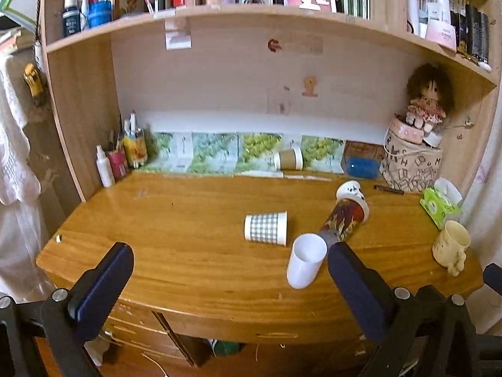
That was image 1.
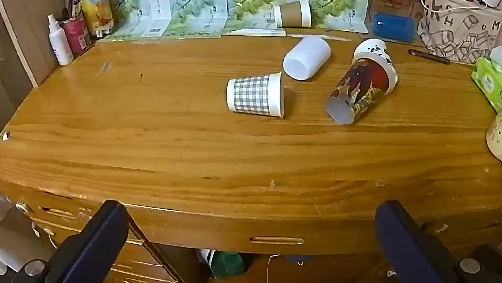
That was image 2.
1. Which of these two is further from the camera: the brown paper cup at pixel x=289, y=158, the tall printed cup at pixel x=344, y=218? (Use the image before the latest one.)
The brown paper cup sits farther back.
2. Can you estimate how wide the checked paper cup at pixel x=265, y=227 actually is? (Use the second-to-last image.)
I'd estimate 6.1 cm.
